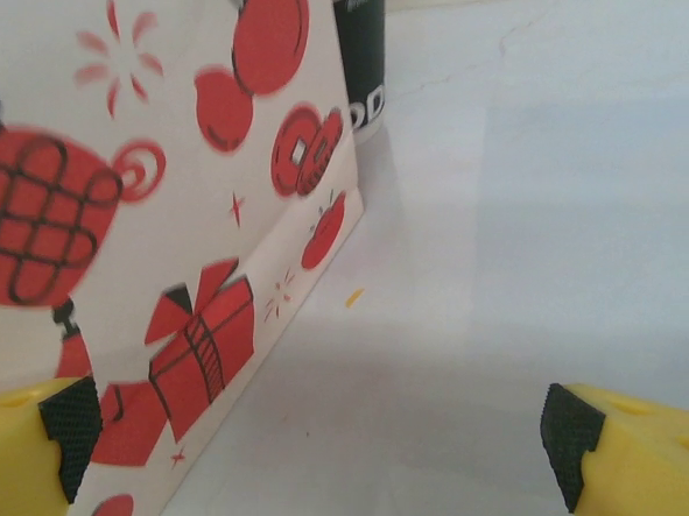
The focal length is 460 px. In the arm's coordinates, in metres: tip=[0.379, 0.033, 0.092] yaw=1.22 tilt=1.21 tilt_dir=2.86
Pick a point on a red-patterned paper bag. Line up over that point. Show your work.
Red-patterned paper bag: at (118, 228)
Where the gripper would land: (363, 500)
Error right in the picture ≈ -0.045 m
Error up in the picture ≈ 0.037 m
Picture right, in the arm's axes = (cos(yaw), sin(yaw)) = (cos(1.22), sin(1.22)) = (0.344, 0.939)
Picture up, in the arm's axes = (-sin(yaw), cos(yaw)) = (-0.939, 0.344)
Move = error right · picture right + error up · picture up = -0.045 · (0.344, 0.939) + 0.037 · (-0.939, 0.344) = (-0.050, -0.030) m
Target = tip + move = (0.379, 0.033) + (-0.050, -0.030) = (0.329, 0.003) m
Distance to move = √((-0.050)² + (-0.030)²) = 0.058 m
Lined up before moving (within 0.02 m)? 0.058 ≥ 0.02, so no
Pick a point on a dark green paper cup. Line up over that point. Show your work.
Dark green paper cup: at (359, 48)
Where the gripper would land: (363, 500)
Error right in the picture ≈ 0.018 m
Error up in the picture ≈ 0.191 m
Picture right, in the arm's axes = (cos(yaw), sin(yaw)) = (cos(1.22), sin(1.22)) = (0.344, 0.939)
Picture up, in the arm's axes = (-sin(yaw), cos(yaw)) = (-0.939, 0.344)
Move = error right · picture right + error up · picture up = 0.018 · (0.344, 0.939) + 0.191 · (-0.939, 0.344) = (-0.173, 0.083) m
Target = tip + move = (0.379, 0.033) + (-0.173, 0.083) = (0.206, 0.116) m
Distance to move = √((-0.173)² + 0.083²) = 0.192 m
Lined up before moving (within 0.02 m)? 0.192 ≥ 0.02, so no
